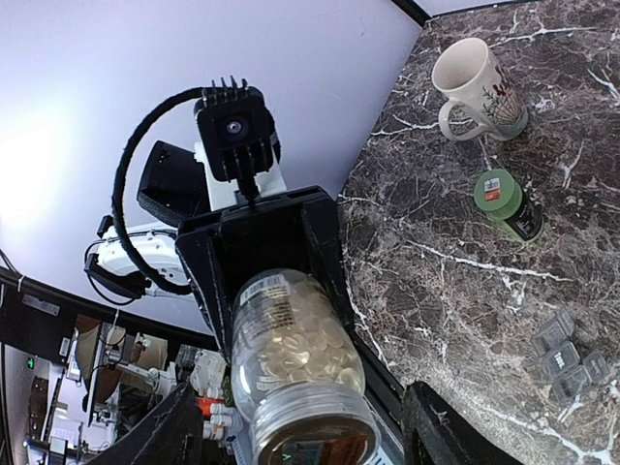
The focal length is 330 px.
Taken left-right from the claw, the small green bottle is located 20.1cm to the right.
